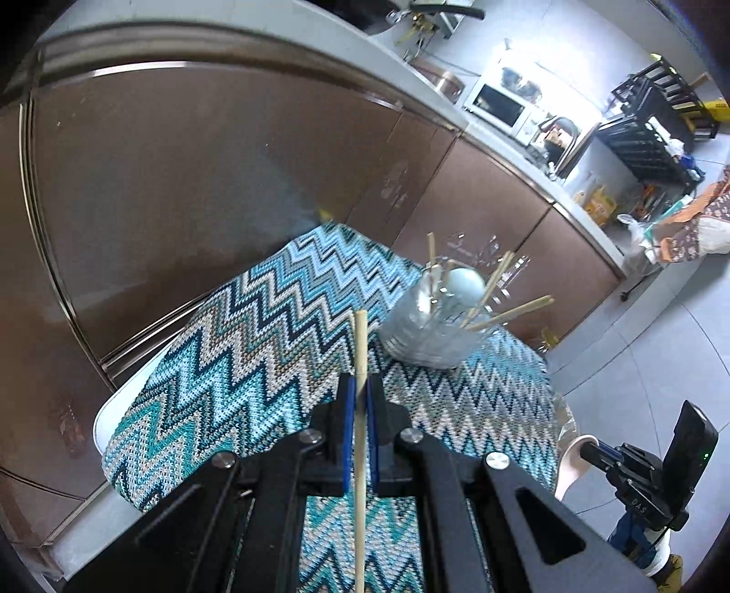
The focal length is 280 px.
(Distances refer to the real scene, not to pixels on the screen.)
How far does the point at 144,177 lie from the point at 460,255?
1.16 m

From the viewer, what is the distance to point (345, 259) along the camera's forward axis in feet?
1.59

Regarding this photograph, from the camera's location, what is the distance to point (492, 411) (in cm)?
38.7

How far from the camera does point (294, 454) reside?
7.1 cm

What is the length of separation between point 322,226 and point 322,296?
0.601 feet

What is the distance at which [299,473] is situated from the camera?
0.07 metres

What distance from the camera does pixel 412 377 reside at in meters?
0.37

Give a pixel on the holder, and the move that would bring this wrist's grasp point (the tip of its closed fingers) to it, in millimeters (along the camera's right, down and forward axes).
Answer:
[433,327], offset (87, -10, 197)

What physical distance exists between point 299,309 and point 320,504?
24.2cm

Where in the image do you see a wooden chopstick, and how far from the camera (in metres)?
(359, 346), 0.129 metres

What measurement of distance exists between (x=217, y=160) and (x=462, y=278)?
28.4 centimetres

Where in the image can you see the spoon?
(572, 463)

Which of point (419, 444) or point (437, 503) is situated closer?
point (437, 503)

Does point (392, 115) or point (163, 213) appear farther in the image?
point (392, 115)

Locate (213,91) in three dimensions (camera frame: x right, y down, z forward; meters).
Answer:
(-0.123, -0.179, 0.156)

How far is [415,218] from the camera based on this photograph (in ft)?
3.80

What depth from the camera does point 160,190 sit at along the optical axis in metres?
0.19

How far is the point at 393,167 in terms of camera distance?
633 mm

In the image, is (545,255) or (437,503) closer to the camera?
(437,503)

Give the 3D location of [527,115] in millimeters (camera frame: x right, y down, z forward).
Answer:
(885, -1022, 1033)
